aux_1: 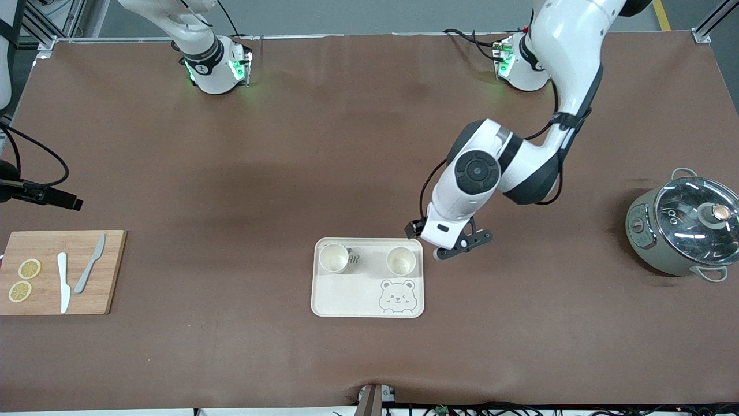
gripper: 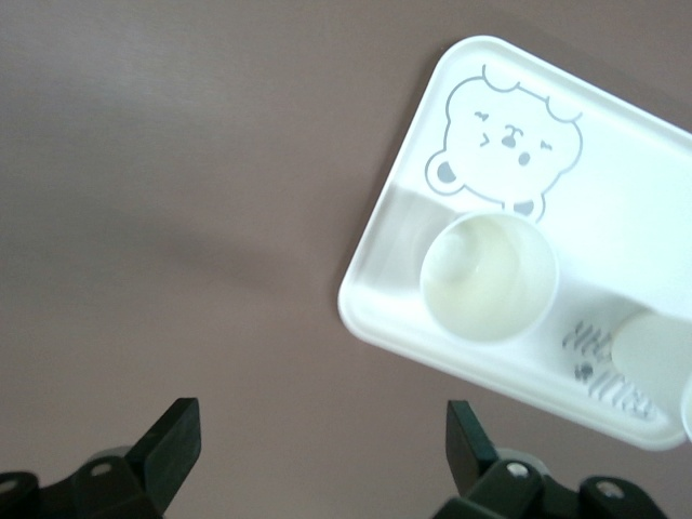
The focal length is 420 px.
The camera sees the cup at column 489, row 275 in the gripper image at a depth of 31 cm.
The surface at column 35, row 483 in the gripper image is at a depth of 10 cm.
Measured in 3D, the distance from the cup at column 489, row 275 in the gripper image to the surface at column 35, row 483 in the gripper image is 28 cm.
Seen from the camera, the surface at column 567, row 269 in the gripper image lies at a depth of 31 cm.
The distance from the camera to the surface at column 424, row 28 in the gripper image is 27 cm.
